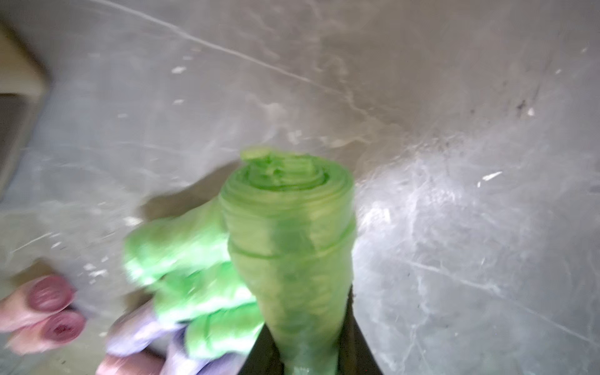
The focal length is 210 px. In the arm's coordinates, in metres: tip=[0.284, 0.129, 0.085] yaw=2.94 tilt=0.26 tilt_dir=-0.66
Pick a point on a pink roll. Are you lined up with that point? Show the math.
Pink roll: at (69, 324)
Where the gripper would land: (327, 233)
Offset right in the image ≈ -0.307 m
Offset up in the image ≈ -0.152 m
Image right, in the arm's axes = (cos(yaw), sin(yaw)) = (cos(2.94), sin(2.94)) = (-0.980, 0.200)
Image up, in the arm's axes = (-sin(yaw), cos(yaw)) = (-0.200, -0.980)
Move = offset right * image right + offset up * image up = -0.307 * (-0.980, 0.200) + (-0.152) * (-0.200, -0.980) = (0.331, 0.088) m
Target = tip + move = (0.284, 0.129) + (0.331, 0.088) = (0.615, 0.217) m
Distance to move = sqrt(0.331^2 + 0.088^2) = 0.342 m
Lined up (within 0.02 m)? 0.342 >= 0.02, so no
